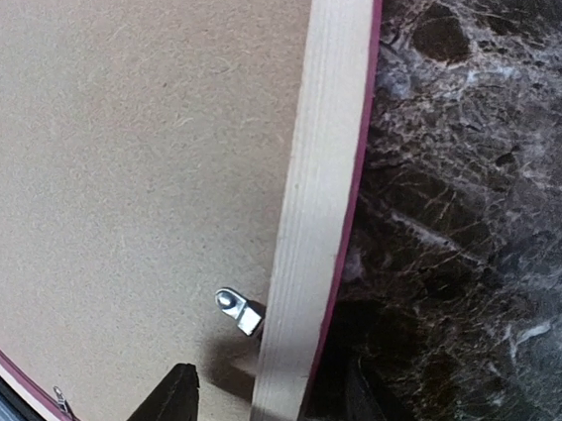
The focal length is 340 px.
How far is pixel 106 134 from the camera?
101mm

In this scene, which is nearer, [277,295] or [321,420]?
[277,295]

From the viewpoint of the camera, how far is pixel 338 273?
80mm

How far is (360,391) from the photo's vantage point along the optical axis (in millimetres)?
79

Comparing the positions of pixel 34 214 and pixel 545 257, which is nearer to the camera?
pixel 545 257

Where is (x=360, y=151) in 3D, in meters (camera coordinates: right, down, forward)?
(0.018, -0.014, 0.077)

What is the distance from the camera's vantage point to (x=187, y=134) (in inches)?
3.64

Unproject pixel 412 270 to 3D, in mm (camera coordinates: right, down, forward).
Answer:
(36, 16, 87)

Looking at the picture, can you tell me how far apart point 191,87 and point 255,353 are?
81 mm

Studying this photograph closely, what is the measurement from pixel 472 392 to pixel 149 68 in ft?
0.47

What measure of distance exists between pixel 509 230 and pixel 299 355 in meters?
0.07

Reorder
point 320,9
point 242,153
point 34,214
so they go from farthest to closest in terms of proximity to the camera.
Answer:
point 34,214, point 242,153, point 320,9

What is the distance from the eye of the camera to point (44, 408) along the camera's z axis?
139mm

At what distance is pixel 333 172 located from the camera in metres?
0.07

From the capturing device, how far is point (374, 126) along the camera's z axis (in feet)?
0.28

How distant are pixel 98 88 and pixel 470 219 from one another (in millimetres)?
122

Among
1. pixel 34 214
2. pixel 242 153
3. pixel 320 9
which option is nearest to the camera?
pixel 320 9

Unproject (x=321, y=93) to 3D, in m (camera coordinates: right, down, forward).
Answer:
(0.009, -0.026, 0.072)

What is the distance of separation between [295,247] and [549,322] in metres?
0.08

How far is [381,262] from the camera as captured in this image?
0.294ft

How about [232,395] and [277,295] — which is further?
[232,395]

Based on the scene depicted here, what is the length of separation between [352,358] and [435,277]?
0.03m

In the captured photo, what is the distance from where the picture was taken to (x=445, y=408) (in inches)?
3.44
